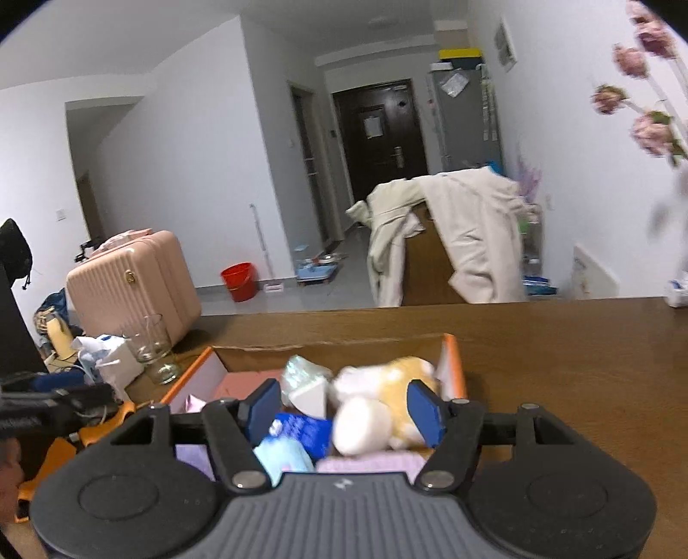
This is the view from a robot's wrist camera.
<question>Work out how far the point seen at (x=387, y=396) is from the camera's viewpoint. I need it in cm.</question>
<answer>30.6 cm</answer>
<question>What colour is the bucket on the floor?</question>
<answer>The bucket is red.</answer>
<question>Tell me which of the spot at (x=448, y=299) and the box seen at (x=454, y=366) is more distant from the lens.</question>
<answer>The spot at (x=448, y=299)</answer>
<question>Say the depth of the spot at (x=254, y=116). I need it in cm.</question>
<answer>227.0 cm</answer>
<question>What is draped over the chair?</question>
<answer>A cream-coloured garment</answer>
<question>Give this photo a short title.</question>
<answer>Gripper facing a cluttered tabletop</answer>
